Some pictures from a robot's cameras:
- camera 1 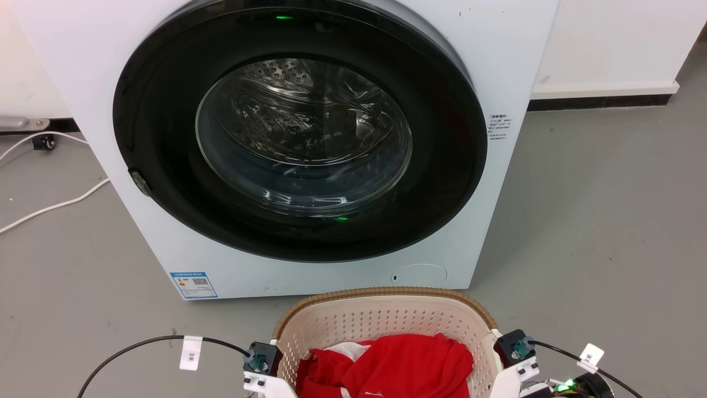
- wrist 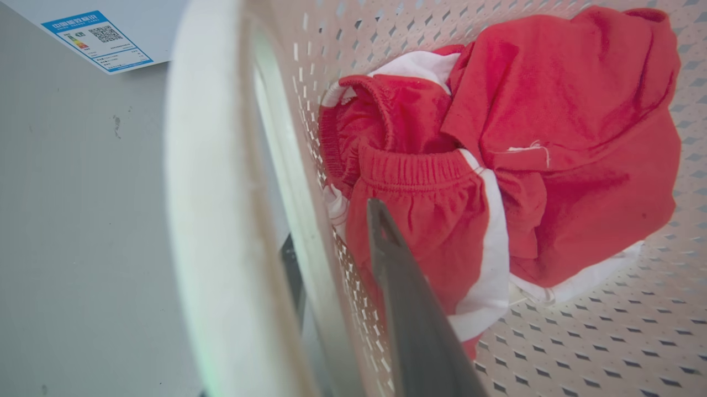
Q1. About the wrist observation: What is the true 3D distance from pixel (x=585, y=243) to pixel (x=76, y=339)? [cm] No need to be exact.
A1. 64 centimeters

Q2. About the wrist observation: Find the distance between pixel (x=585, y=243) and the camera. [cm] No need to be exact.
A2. 20 centimeters

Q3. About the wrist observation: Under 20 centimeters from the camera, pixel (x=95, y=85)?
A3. no

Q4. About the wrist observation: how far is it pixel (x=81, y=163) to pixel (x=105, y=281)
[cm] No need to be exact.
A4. 19 centimeters

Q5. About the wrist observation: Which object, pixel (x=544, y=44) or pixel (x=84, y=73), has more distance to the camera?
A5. pixel (x=84, y=73)

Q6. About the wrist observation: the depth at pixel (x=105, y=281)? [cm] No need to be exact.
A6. 39 centimeters

